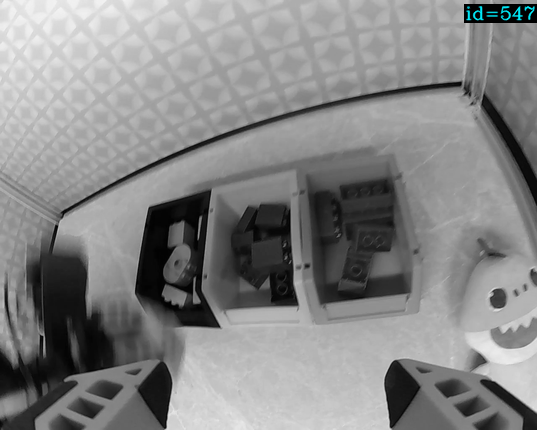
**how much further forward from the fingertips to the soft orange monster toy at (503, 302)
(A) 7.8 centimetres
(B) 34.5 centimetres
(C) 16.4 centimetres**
A

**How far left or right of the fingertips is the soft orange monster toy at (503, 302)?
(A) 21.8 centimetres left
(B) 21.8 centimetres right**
B

